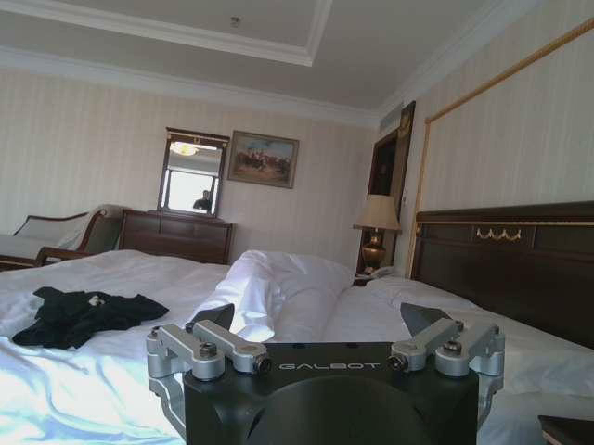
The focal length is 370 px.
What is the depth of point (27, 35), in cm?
363.0
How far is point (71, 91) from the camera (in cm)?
412.6
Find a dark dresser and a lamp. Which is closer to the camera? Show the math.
Dark dresser: at (195, 238), depth ≈ 386.5 cm
Lamp: at (378, 215), depth ≈ 313.4 cm
Compare the depths: 313.4 < 386.5
Closer: lamp
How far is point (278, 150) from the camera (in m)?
4.384
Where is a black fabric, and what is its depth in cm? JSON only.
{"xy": [69, 317], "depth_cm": 91.4}
